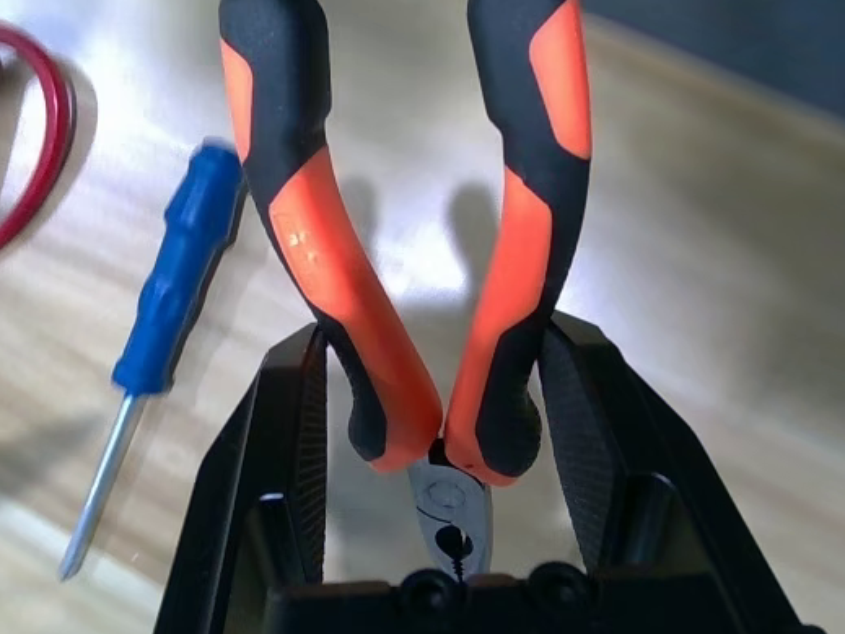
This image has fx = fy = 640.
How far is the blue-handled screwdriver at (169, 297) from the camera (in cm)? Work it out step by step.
True size ~ 16.5 cm
Edge pixels: (59, 572), (229, 149)
Size in the image = sqrt((229 - 59)**2 + (572 - 149)**2) = 456 px
Depth = focal length * true size / size in the image = 640 * 16.5 / 456 = 23.2 cm
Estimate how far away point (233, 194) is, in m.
0.233
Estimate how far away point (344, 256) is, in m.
0.109
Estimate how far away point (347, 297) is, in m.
0.111
